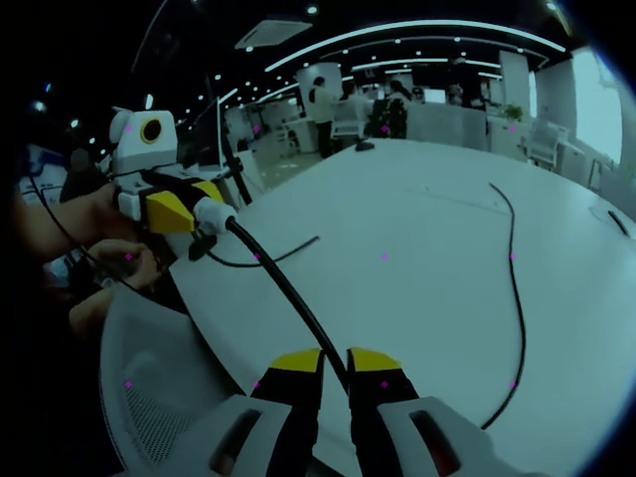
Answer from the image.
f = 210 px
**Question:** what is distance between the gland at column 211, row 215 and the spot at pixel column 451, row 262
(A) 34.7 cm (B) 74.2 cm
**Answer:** A

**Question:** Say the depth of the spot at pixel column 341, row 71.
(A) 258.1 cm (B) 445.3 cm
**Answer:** B

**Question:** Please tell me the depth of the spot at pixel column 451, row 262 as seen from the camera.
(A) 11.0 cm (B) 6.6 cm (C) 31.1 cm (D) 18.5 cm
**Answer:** C

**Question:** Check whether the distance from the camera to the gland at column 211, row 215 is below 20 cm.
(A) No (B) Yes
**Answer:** B

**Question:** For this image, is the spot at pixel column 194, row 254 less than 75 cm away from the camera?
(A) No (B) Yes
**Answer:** B

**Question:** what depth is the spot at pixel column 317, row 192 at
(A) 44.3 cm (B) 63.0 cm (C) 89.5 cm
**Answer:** B

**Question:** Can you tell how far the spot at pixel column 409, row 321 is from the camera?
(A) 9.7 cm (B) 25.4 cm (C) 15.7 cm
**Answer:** B

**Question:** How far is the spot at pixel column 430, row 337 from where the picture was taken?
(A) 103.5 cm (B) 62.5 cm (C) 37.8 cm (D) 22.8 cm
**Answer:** D

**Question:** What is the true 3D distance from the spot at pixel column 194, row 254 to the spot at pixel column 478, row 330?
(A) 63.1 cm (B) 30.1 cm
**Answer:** A

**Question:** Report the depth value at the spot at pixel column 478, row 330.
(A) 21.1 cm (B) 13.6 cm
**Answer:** A

